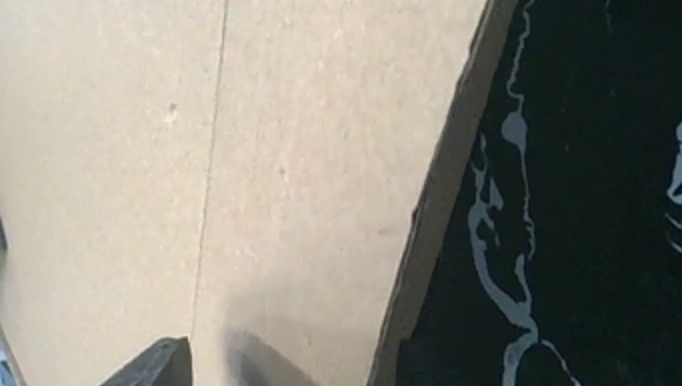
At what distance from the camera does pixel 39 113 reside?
0.814 ft

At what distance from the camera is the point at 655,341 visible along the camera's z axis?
154mm

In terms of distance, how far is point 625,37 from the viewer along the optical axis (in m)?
0.150

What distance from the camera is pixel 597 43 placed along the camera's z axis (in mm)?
155

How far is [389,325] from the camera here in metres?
0.120

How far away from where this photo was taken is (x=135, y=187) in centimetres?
19.0

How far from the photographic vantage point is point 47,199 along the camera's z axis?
0.254 meters

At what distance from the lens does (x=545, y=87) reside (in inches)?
6.54

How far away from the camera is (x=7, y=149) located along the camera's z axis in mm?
286
